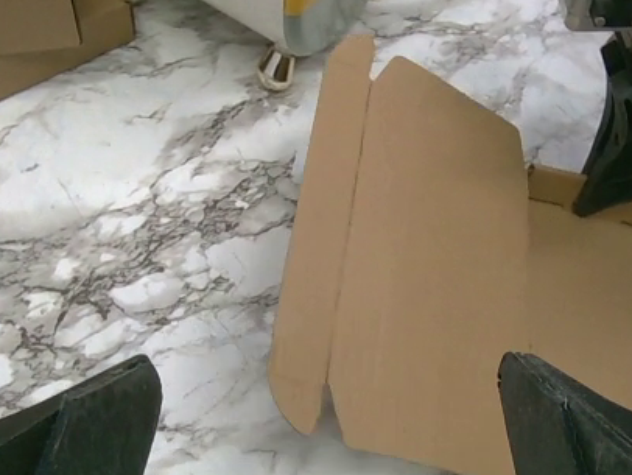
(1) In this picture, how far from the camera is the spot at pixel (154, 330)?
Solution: Around 35.0 cm
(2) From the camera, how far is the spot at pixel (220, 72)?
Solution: Around 45.2 cm
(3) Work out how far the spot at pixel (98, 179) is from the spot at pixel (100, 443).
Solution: Around 30.2 cm
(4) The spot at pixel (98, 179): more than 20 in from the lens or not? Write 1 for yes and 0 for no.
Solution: 0
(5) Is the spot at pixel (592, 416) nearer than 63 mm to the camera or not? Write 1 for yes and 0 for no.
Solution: 0
